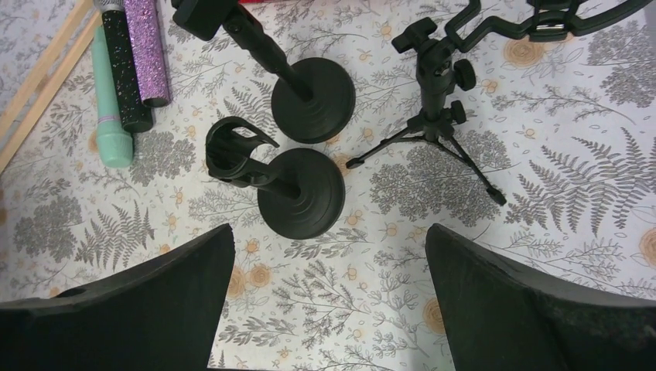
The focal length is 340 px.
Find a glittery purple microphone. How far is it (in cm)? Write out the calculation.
Pixel: (148, 26)
Endpoints: (133, 55), (162, 50)
Size in the image = sqrt((162 - 133)^2 + (55 - 50)^2) = 29 px
Actual size ≈ 4.0 cm
Distance = focal length * actual size / size in the image = 340 * 4.0 / 29 = 46.9 cm
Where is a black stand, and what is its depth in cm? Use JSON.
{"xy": [299, 182], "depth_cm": 40.0}
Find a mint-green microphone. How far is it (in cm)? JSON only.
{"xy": [112, 137], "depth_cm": 46.9}
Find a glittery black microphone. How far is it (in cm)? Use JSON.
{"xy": [135, 112], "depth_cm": 47.2}
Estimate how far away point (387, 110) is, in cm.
40.0
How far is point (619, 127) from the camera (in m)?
0.330
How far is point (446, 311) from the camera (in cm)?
12.2
